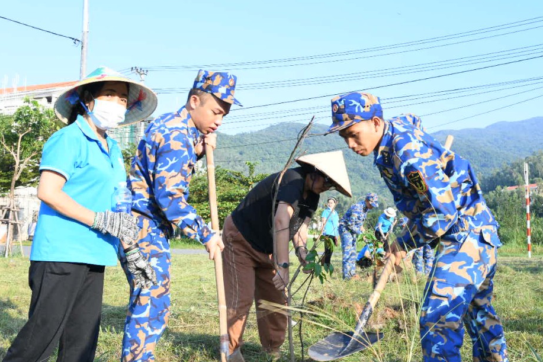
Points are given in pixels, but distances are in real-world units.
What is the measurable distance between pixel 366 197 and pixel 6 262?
27.8ft

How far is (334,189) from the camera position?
3895 mm

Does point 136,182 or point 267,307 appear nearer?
point 136,182

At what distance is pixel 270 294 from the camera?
4.29 metres

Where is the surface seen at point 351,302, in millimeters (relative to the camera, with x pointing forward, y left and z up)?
(6760, -966, -1469)

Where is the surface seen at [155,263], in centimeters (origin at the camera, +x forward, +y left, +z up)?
(309, 64, -46)

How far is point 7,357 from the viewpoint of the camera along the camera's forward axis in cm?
259

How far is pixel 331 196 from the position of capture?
34.5 ft

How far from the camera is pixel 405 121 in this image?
10.1ft

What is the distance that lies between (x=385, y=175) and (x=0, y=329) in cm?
407

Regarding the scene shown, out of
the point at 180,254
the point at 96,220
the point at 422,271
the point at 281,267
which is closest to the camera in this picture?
the point at 96,220

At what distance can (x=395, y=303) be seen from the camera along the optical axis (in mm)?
6334

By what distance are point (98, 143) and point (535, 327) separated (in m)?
4.39

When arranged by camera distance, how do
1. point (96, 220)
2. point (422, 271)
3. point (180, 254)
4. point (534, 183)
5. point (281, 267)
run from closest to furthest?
point (96, 220) < point (281, 267) < point (422, 271) < point (180, 254) < point (534, 183)

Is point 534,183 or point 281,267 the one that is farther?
point 534,183

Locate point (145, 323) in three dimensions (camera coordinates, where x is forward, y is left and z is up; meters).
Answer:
(3.02, 0.68, -0.77)

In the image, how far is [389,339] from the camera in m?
4.61

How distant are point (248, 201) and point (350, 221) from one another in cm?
698

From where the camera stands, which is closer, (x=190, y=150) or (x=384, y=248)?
(x=190, y=150)

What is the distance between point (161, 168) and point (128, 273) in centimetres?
63

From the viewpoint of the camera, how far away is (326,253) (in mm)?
3863

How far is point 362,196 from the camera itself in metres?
11.4

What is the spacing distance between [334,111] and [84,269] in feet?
4.95
